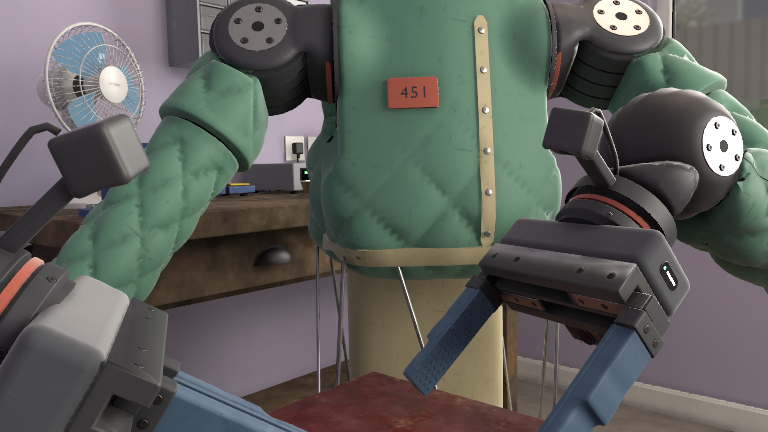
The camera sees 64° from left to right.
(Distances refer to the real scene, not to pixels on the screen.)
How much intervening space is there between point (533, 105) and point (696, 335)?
178.1 centimetres

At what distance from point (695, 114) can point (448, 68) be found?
456mm

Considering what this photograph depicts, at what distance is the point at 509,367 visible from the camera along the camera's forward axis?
6.917 feet

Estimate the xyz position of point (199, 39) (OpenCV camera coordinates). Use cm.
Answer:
(-49.2, -47.0, 163.7)

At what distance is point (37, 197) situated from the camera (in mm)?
1506

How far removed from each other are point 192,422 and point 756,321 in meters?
2.298

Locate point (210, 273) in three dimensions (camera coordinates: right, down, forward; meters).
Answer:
(-0.347, 0.115, 1.228)

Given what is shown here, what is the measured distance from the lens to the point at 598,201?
368 millimetres

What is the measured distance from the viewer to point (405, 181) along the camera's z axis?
0.788 meters

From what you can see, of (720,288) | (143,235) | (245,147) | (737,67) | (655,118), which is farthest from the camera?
(737,67)

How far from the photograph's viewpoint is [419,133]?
2.593ft

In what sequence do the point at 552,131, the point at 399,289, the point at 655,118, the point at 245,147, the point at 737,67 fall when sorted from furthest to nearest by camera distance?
the point at 737,67
the point at 399,289
the point at 245,147
the point at 655,118
the point at 552,131

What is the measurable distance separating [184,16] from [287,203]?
0.693m

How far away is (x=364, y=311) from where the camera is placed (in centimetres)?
105.1

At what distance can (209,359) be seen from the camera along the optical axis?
6.191 feet

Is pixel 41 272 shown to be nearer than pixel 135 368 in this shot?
No

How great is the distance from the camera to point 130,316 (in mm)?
271

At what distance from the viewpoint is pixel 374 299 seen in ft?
3.424

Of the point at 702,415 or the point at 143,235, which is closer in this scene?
the point at 143,235

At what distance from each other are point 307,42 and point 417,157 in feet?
0.674

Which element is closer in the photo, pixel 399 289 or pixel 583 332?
pixel 583 332

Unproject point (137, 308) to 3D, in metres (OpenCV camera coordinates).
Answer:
(-0.117, 0.044, 0.291)

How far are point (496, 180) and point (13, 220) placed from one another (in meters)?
0.940
